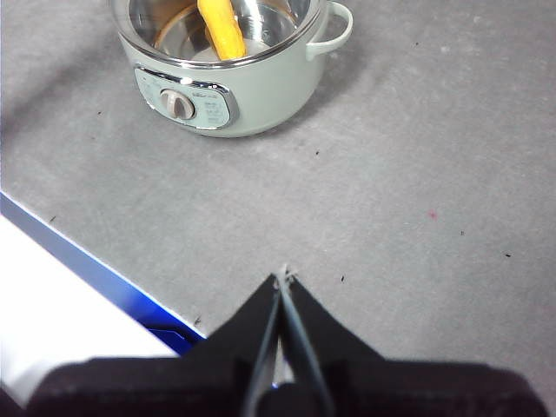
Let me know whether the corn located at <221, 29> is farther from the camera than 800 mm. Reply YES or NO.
NO
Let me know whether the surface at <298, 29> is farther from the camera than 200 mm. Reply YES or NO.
YES
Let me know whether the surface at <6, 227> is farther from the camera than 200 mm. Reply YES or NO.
YES
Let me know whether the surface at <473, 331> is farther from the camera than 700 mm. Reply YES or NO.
NO
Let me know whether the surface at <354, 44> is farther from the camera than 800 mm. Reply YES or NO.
NO
